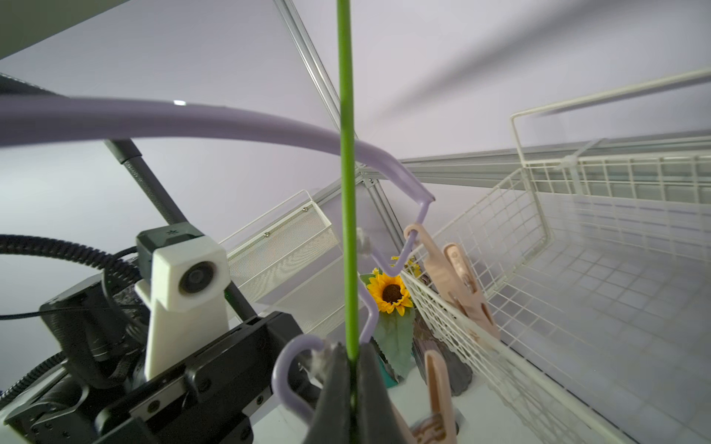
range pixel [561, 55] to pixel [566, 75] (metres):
0.014
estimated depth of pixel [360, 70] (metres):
0.458
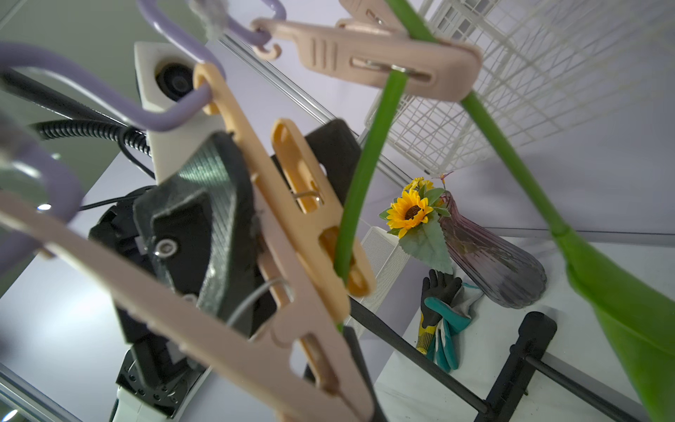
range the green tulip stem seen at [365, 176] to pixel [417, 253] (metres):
0.305
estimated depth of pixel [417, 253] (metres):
0.337
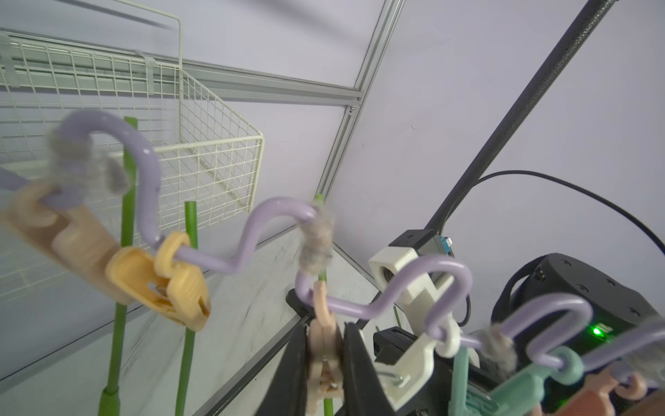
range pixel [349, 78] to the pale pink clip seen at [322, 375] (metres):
0.582
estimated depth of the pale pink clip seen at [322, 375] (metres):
0.085
